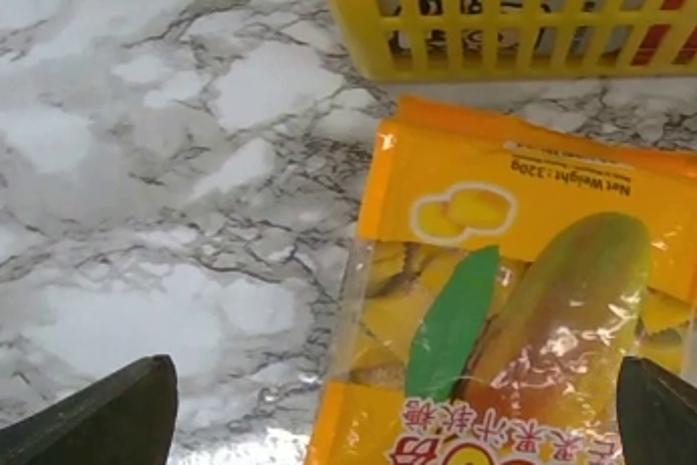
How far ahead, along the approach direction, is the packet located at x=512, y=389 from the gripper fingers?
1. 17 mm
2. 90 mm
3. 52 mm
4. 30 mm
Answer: 3.
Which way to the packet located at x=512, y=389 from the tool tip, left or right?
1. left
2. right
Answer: 2.
